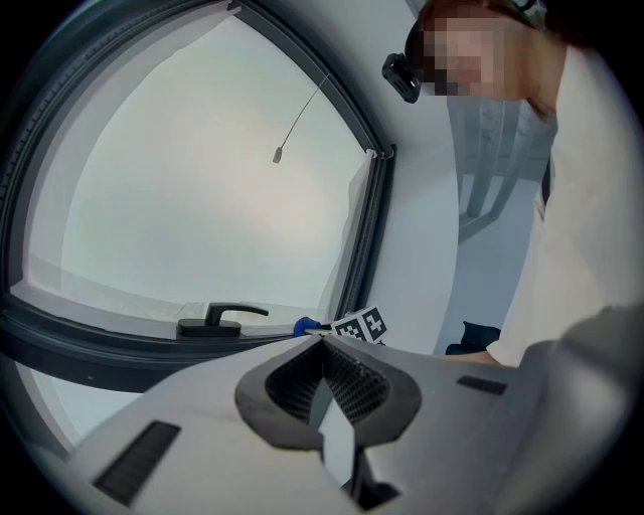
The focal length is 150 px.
Quick sanity check: the spot at x=328, y=271 more than 320 millimetres out from the camera? Write 1 for yes and 0 for no.
1
What is the distance between the camera and the spot at x=251, y=140? No need to be exact. Answer in a sentence.
Along the camera's viewing axis, the spot at x=251, y=140 is 252 millimetres out.
Looking at this photo, is the spot at x=374, y=196 or the spot at x=263, y=127 farther from where the picture was taken? Answer in a sentence.
In terms of distance to the camera, between the spot at x=374, y=196 and the spot at x=263, y=127 the larger belongs to the spot at x=374, y=196.
Need depth of the spot at x=335, y=136 from the camera. No need to be exact. Answer in a sentence.
The camera is separated from the spot at x=335, y=136 by 433 millimetres.
depth from camera for the spot at x=211, y=238
No need to be exact. Answer in a sentence.
The estimated depth of the spot at x=211, y=238 from the camera is 240 millimetres.
Estimate the distance from the camera to the spot at x=201, y=167. No need to be exact. Answer in a sentence.
The distance from the camera to the spot at x=201, y=167 comes out to 201 millimetres.
Give an estimate of the distance between the spot at x=201, y=167 and the spot at x=211, y=238. No need to be exact. Answer in a sentence.
The distance separating the spot at x=201, y=167 and the spot at x=211, y=238 is roughly 131 millimetres.
how far is the spot at x=374, y=196 from the spot at x=263, y=127 in real life
No need to be exact. Answer in a sentence.
The actual distance between the spot at x=263, y=127 and the spot at x=374, y=196 is close to 444 millimetres.
